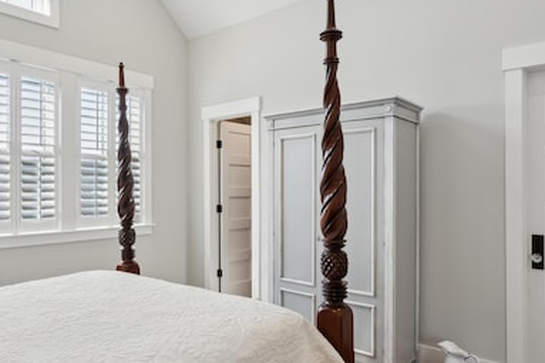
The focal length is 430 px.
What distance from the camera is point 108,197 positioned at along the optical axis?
155 inches

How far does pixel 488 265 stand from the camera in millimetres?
3060

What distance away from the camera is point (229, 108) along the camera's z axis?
444cm

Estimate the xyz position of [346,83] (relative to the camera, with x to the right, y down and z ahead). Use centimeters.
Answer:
(60, -81, 369)

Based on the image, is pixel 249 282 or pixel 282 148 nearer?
pixel 282 148

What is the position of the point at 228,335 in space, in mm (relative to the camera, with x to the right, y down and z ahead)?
(-168, 572, 1569)

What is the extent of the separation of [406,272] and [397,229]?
0.34 metres

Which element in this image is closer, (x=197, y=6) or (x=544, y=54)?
(x=544, y=54)

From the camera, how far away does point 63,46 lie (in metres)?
3.62

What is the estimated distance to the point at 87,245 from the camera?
12.3 feet

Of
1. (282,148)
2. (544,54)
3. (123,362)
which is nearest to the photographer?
(123,362)

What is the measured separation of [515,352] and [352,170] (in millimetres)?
1561

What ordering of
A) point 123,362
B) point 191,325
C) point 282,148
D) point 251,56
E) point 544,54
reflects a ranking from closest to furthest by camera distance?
point 123,362 → point 191,325 → point 544,54 → point 282,148 → point 251,56

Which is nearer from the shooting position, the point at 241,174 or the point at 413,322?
the point at 413,322

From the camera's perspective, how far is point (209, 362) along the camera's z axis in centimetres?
139

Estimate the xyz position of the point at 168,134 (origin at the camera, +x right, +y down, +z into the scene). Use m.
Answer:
(-1.14, -0.51, 4.60)

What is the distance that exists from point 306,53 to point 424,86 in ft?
3.64

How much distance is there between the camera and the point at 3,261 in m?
3.15

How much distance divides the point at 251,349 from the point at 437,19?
9.15 ft

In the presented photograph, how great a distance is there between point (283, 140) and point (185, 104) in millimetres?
1848

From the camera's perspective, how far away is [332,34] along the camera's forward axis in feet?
6.81

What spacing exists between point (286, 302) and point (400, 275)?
89cm

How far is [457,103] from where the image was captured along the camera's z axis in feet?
10.5
